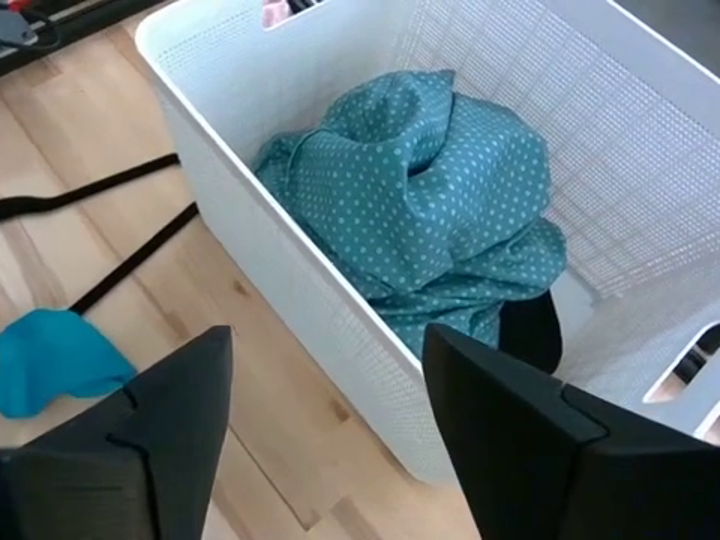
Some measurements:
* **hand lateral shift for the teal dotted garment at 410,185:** Right: 2.4 in
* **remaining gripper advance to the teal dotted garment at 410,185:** 7.9 in
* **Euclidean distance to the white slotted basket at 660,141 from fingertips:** 15.0 in
